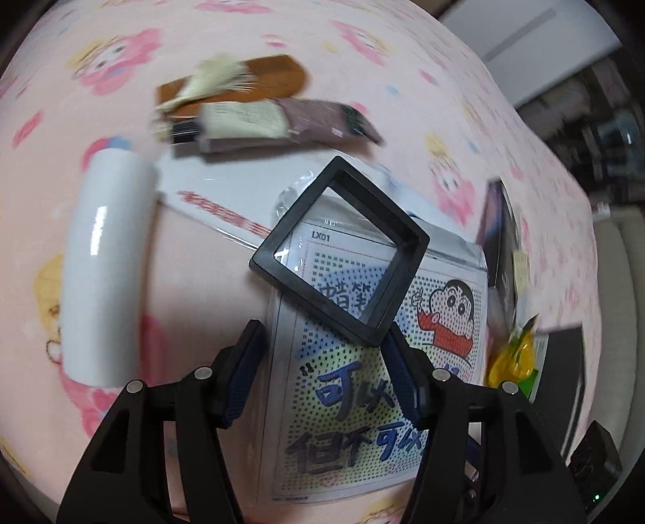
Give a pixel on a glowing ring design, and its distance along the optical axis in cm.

I can't spot any glowing ring design.

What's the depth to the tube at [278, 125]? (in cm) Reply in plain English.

Looks like 12.3 centimetres.

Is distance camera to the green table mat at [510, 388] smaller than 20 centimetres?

This photo doesn't show any green table mat.

